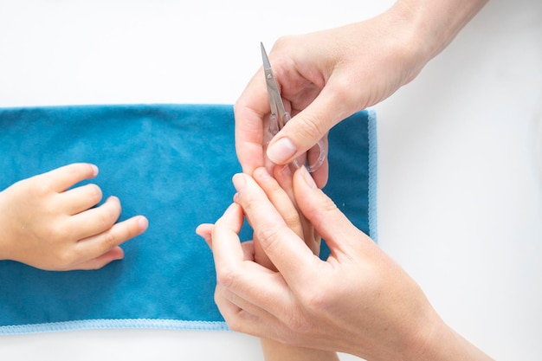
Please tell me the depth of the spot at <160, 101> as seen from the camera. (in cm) 57.2 centimeters.
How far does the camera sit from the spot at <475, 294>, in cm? 55.6 centimeters.
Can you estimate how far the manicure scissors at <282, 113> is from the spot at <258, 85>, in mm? 32 millimeters.
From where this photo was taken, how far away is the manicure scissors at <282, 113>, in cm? 48.8 centimeters.
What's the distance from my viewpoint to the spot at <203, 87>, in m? 0.571 meters.
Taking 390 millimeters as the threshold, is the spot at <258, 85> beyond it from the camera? Yes.
